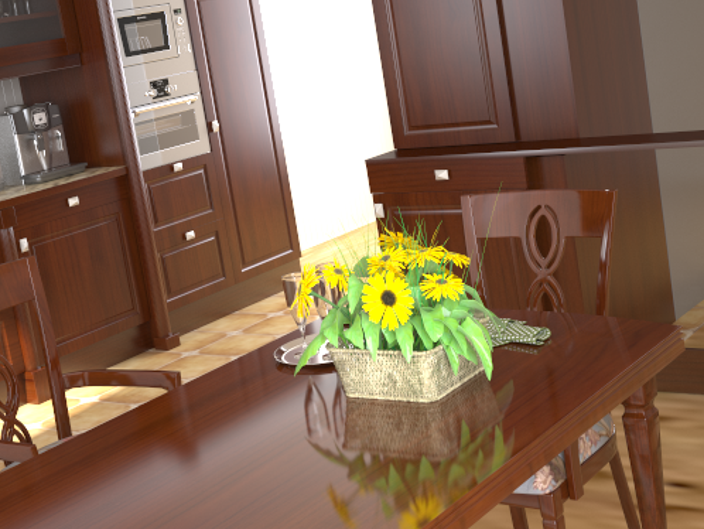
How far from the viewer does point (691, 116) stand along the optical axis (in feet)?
15.8

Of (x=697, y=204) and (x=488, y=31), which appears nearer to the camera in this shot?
(x=488, y=31)

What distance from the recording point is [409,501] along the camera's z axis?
155 centimetres

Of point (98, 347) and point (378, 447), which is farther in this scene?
point (98, 347)

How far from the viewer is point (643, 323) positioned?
83.3 inches

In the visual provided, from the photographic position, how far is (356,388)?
6.44 ft

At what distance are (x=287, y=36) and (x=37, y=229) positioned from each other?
255cm

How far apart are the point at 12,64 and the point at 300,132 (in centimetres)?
241

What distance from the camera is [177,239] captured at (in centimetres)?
555

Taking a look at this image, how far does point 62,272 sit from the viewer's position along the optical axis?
5.04 metres

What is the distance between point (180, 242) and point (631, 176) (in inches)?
83.6

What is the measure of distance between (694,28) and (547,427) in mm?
3492

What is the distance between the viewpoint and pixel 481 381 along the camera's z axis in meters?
1.95

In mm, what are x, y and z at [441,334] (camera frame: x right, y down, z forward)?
(132, 103, 1859)

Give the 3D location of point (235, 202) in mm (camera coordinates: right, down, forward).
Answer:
(-548, -290, 5850)

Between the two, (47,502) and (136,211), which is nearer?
(47,502)

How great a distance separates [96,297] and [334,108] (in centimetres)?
261

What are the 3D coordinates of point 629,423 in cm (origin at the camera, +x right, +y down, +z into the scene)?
(46, 26, 208)

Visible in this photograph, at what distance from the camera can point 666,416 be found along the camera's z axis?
379 centimetres

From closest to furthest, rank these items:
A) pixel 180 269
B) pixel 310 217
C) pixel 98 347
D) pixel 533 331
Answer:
1. pixel 533 331
2. pixel 98 347
3. pixel 180 269
4. pixel 310 217

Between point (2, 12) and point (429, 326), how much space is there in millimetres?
3595

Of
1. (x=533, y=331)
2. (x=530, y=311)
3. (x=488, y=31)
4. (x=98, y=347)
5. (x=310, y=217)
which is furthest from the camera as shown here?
(x=310, y=217)

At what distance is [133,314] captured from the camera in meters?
5.36
